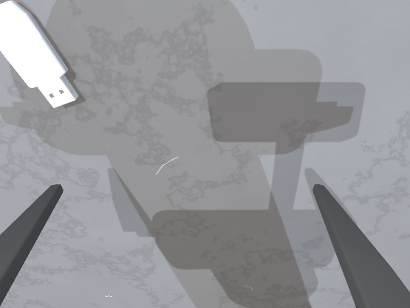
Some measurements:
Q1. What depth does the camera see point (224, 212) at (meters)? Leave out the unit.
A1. 0.187

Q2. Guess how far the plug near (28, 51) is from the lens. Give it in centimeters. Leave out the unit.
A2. 11.7

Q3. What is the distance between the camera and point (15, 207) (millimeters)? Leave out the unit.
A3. 186

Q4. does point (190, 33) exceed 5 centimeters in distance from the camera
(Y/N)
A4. Y

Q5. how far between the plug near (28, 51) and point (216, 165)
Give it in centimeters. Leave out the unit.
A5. 10.2

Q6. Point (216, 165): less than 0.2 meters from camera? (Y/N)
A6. Y

